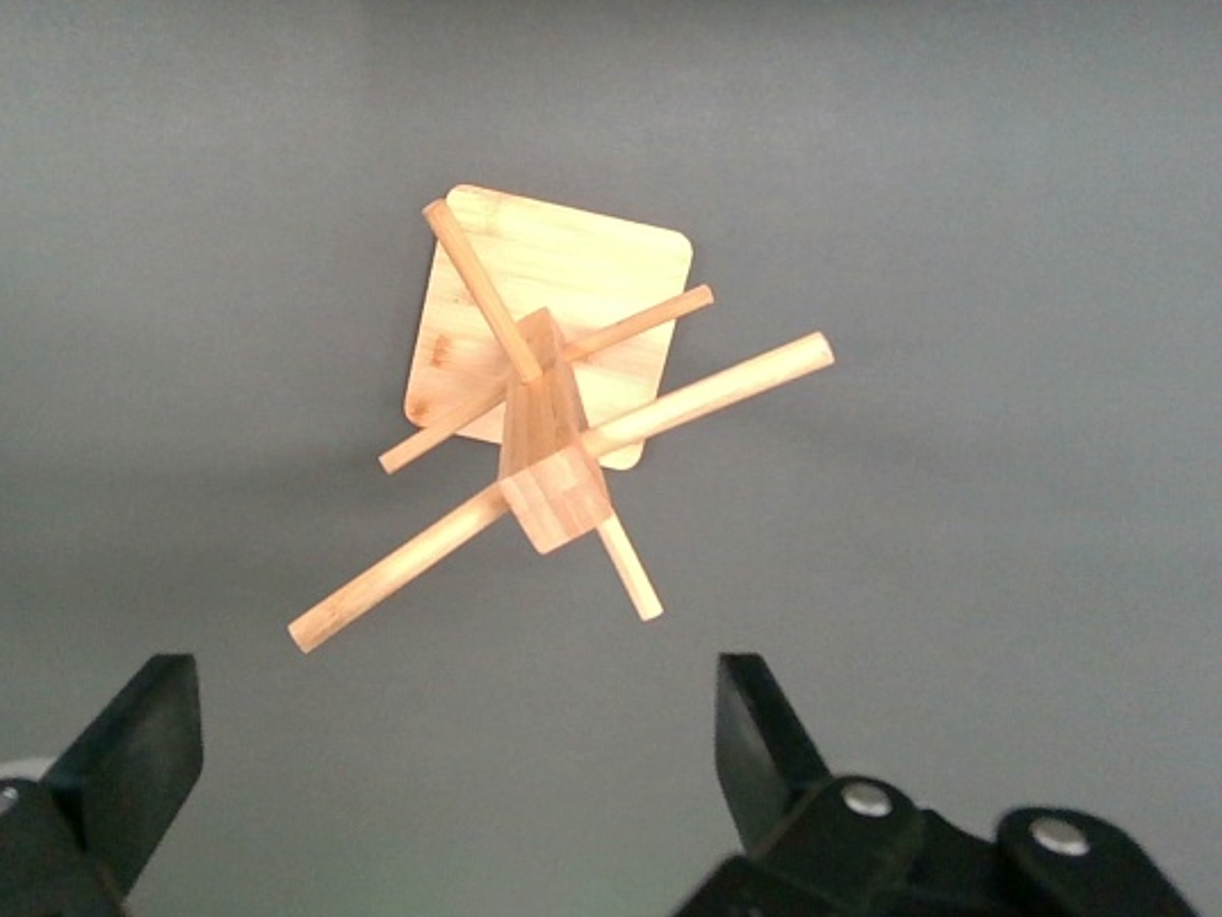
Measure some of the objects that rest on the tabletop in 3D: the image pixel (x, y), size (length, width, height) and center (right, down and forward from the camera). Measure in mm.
1. wooden toy chair: [550, 477]; [173, 124, 346]; [-45, -20, 420] mm

